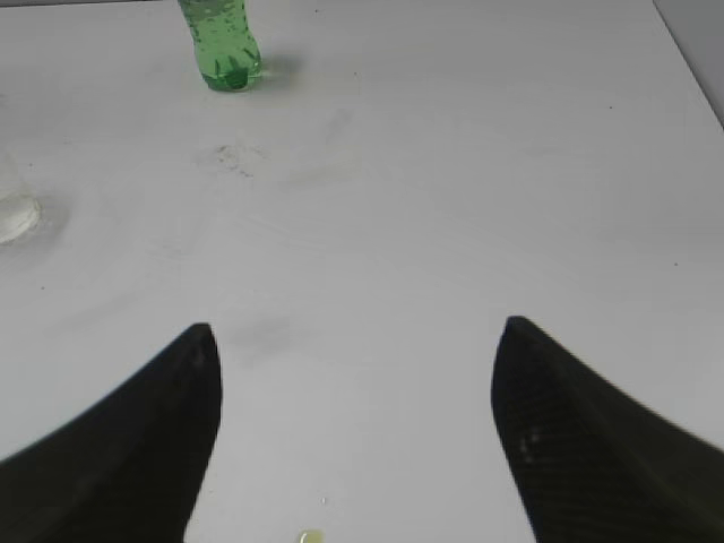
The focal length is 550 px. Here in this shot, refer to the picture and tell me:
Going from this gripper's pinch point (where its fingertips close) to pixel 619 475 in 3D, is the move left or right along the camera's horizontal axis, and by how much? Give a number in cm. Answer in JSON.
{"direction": "right", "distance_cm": 3.4}

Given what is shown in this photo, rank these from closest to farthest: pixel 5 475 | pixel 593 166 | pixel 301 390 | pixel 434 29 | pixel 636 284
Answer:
pixel 5 475, pixel 301 390, pixel 636 284, pixel 593 166, pixel 434 29

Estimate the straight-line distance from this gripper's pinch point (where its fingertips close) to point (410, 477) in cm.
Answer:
22.8

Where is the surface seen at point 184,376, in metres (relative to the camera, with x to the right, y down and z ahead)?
(-0.031, 0.022, 0.096)

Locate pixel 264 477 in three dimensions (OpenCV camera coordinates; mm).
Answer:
(-59, 133, 326)

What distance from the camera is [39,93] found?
558mm

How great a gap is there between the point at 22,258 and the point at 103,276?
2.81 inches

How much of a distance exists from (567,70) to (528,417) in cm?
50.4

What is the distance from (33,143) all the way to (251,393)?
33.6 centimetres

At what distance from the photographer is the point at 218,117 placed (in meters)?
0.522

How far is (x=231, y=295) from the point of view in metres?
0.401

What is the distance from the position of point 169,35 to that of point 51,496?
0.631m

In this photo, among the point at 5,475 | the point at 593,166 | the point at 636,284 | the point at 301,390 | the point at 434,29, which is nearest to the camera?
the point at 5,475

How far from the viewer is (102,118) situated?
0.529m

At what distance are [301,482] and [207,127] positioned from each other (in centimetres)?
33.1

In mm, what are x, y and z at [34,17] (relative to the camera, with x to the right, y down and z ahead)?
(-382, -270, 647)

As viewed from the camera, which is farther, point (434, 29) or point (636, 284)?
point (434, 29)

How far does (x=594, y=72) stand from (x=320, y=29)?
28.3cm

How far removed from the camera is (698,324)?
370mm

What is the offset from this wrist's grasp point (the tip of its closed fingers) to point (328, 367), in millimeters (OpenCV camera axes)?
(-22, 51, 243)

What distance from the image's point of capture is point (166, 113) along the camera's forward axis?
0.528 metres

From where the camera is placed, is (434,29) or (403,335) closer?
(403,335)

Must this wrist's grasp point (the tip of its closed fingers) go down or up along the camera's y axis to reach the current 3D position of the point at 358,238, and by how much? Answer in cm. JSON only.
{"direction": "up", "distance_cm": 3.5}

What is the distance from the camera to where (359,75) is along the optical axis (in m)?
0.549

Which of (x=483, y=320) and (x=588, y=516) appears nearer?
(x=588, y=516)

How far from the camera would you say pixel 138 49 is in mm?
596

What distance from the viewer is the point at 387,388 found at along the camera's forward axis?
35.4cm
